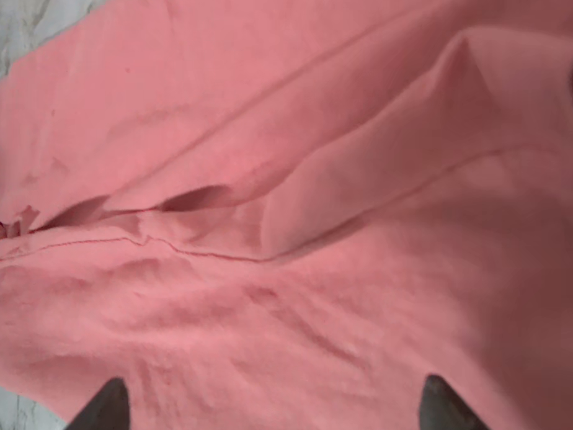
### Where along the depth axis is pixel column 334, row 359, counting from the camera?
I'd estimate 148 millimeters.

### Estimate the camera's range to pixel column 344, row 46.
About 145 millimeters.

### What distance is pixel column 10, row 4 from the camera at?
Approximately 384 millimeters.

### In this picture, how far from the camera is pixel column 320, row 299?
Roughly 152 millimeters.

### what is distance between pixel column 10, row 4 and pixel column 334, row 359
Close to 443 millimeters.

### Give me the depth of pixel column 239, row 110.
177 millimeters, roughly.

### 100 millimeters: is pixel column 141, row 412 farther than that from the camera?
yes

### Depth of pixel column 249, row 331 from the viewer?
I'd say 171 millimeters.

